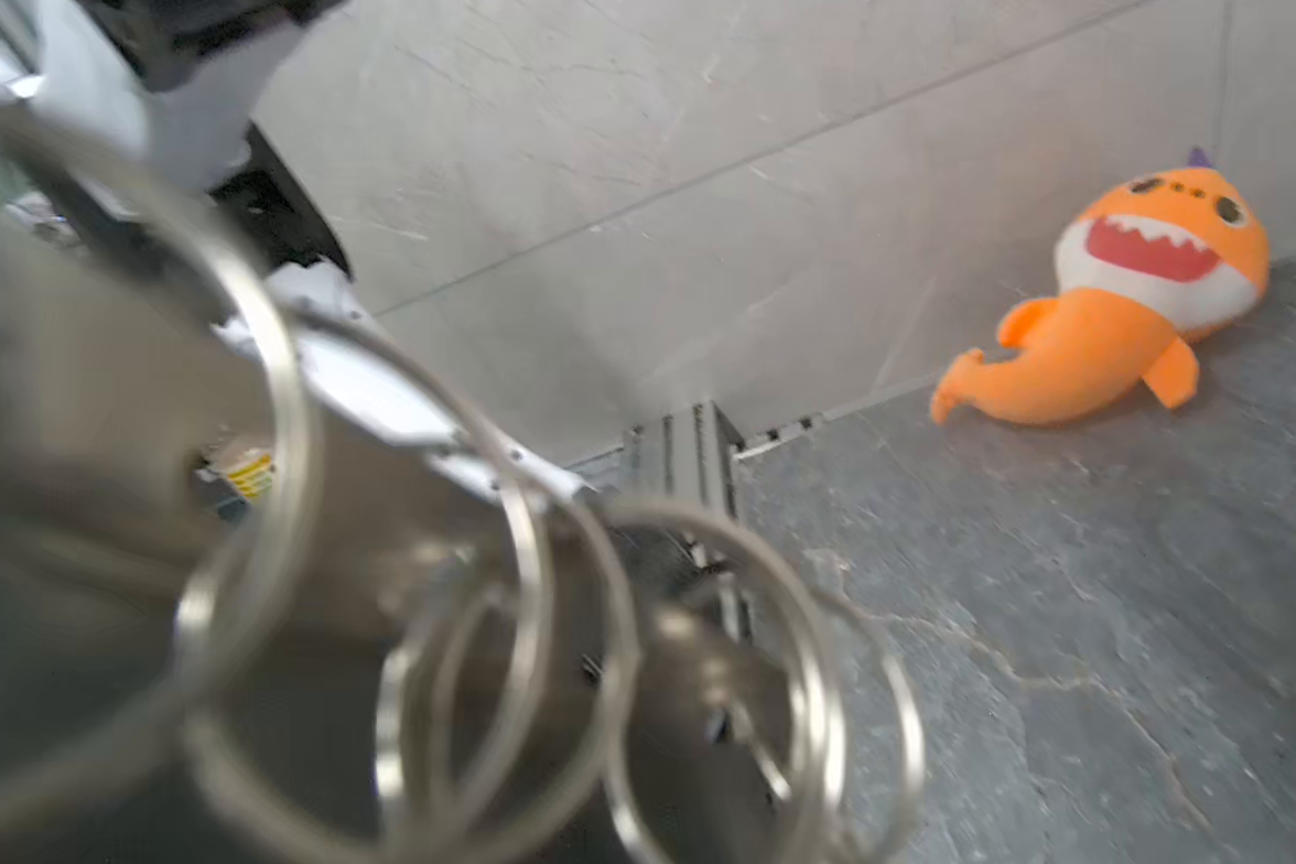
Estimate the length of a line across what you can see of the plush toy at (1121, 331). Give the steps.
True size ≈ 11.4 cm
Endpoints: (1057, 276), (1193, 393)
Size in pixels = √((1193 − 1057)² + (393 − 276)²) = 179 px
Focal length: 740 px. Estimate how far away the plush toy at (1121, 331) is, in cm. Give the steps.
Depth = focal length × true size ÷ size in pixels = 740 × 11.4 ÷ 179 = 47.1 cm
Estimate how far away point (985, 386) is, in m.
0.510
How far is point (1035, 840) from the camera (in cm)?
33.0
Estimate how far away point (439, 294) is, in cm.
60.3
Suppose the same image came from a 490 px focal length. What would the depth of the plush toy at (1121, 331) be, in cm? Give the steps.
Depth = focal length × true size ÷ size in pixels = 490 × 11.4 ÷ 179 = 31.2 cm
